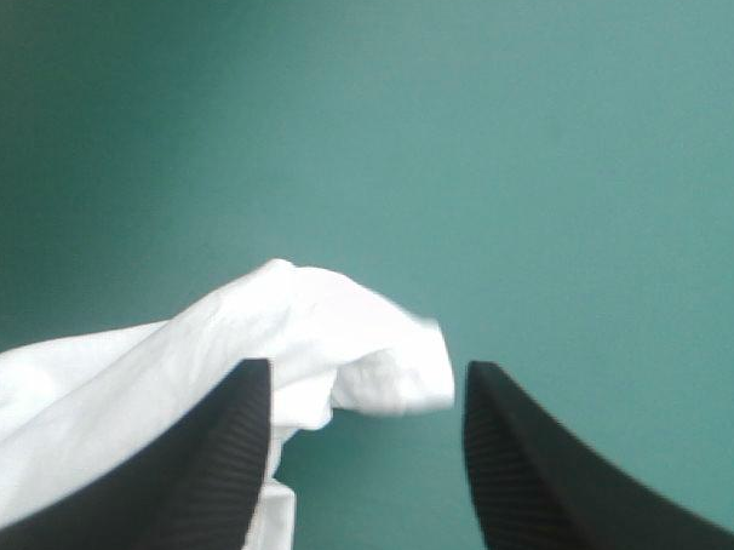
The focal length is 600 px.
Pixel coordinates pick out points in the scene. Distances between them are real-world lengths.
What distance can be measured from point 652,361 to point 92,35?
259 millimetres

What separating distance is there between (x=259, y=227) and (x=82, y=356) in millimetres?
76

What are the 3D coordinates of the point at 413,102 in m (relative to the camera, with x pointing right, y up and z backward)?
(0.020, 0.072, -0.248)

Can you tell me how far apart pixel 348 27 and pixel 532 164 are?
0.10 m

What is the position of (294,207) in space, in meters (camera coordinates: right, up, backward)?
(-0.028, 0.027, -0.235)

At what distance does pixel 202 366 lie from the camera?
0.19 meters

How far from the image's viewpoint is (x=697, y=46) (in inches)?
10.73

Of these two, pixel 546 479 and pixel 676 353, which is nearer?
pixel 546 479

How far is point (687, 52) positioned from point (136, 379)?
269mm

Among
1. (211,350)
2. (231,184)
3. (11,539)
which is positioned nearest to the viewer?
(11,539)

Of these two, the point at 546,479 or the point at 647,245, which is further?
the point at 647,245

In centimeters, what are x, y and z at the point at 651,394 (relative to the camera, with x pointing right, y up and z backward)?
(11.5, -4.8, -24.9)

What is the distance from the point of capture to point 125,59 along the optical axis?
23.1cm

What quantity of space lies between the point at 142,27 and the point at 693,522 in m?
0.24

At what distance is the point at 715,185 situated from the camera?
10.46 inches

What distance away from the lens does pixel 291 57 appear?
0.24 meters

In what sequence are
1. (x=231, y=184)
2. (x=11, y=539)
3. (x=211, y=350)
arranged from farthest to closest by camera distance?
1. (x=231, y=184)
2. (x=211, y=350)
3. (x=11, y=539)

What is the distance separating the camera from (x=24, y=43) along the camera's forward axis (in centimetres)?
22.5

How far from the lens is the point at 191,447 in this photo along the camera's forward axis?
0.09 m

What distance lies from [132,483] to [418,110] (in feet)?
0.67

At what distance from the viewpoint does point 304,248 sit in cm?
23.3

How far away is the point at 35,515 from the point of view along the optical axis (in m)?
0.07
